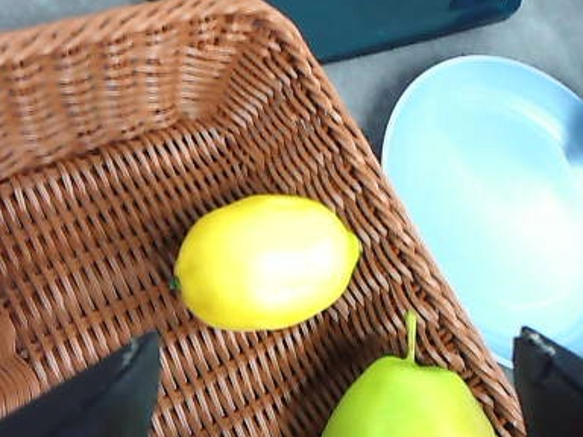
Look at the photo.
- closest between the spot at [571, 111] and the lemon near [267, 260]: the lemon near [267, 260]
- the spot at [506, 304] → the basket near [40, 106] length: 26.8 cm
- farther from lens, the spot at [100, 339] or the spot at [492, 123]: the spot at [492, 123]
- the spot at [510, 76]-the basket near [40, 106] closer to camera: the basket near [40, 106]
